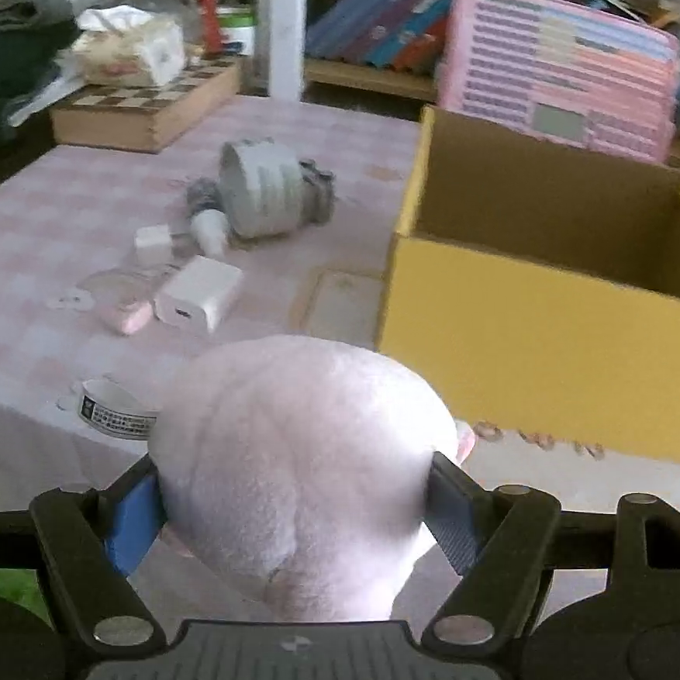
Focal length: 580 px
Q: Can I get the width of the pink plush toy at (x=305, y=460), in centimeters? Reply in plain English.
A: The real-world width of the pink plush toy at (x=305, y=460) is close to 6.2 centimeters.
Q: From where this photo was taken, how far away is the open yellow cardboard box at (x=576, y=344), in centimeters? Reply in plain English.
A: The open yellow cardboard box at (x=576, y=344) has a depth from the camera of 28.0 centimeters.
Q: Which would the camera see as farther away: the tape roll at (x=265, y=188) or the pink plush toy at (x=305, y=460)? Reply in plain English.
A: Between the tape roll at (x=265, y=188) and the pink plush toy at (x=305, y=460), the greater distance from the camera belongs to the tape roll.
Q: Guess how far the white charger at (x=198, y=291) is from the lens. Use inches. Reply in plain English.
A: The white charger at (x=198, y=291) is at a depth of 15.2 inches.
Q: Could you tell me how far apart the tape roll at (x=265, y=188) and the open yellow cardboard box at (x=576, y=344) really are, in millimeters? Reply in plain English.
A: The 3D distance between the tape roll at (x=265, y=188) and the open yellow cardboard box at (x=576, y=344) comes to 255 millimeters.
